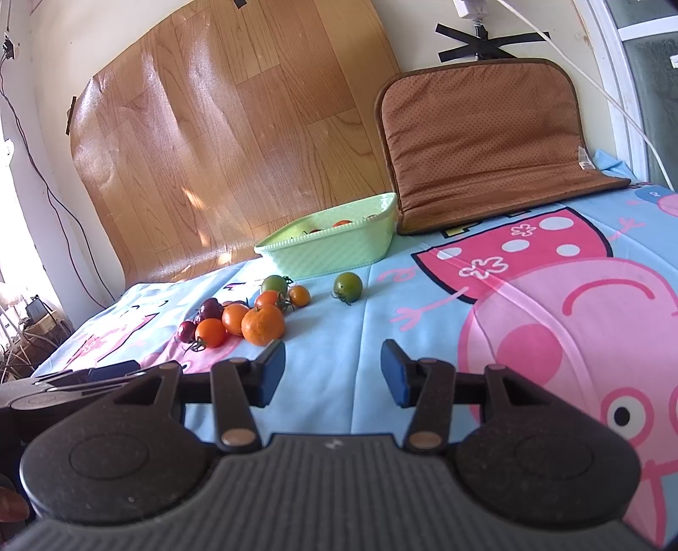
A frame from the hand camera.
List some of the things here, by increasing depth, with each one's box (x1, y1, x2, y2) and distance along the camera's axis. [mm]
orange tomato: [242, 304, 285, 346], 253 mm
green tomato: [333, 272, 363, 304], 274 mm
orange tomato: [195, 318, 227, 348], 283 mm
orange tomato: [221, 303, 250, 336], 288 mm
orange tomato: [255, 290, 284, 306], 302 mm
dark purple tomato: [199, 298, 223, 320], 303 mm
orange tomato: [289, 285, 311, 307], 305 mm
dark purple tomato: [176, 320, 197, 343], 312 mm
light green plastic basket: [254, 193, 396, 279], 330 mm
green tomato: [260, 275, 291, 296], 338 mm
black tripod: [436, 20, 544, 63], 383 mm
brown fabric cushion: [376, 59, 630, 234], 451 mm

